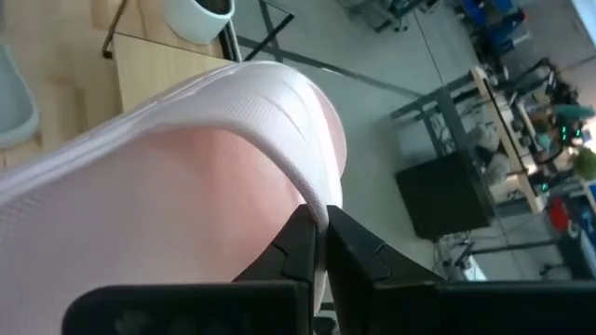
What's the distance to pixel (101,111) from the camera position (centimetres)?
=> 38 centimetres
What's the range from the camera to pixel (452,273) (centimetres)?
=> 272 centimetres
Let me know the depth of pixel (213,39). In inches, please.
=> 22 inches
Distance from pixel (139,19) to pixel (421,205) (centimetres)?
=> 252 centimetres
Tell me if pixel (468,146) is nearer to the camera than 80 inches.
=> no
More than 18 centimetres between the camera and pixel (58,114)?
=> yes
